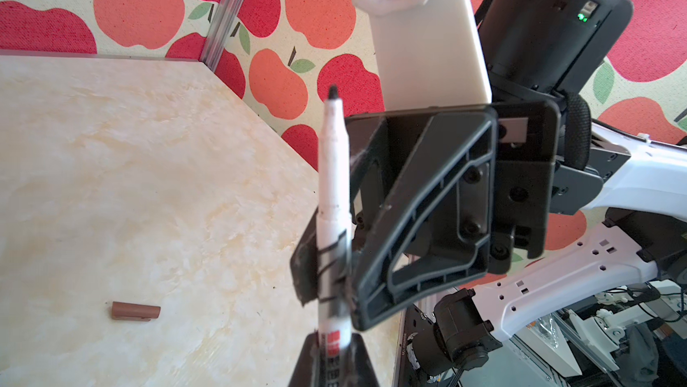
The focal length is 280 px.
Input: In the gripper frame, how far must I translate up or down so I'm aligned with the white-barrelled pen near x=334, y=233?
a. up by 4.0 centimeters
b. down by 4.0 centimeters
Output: a. up by 4.0 centimeters
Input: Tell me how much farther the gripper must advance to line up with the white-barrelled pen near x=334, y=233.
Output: 0.5 centimeters
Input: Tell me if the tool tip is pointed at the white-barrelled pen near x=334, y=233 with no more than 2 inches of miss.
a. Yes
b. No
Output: a. Yes
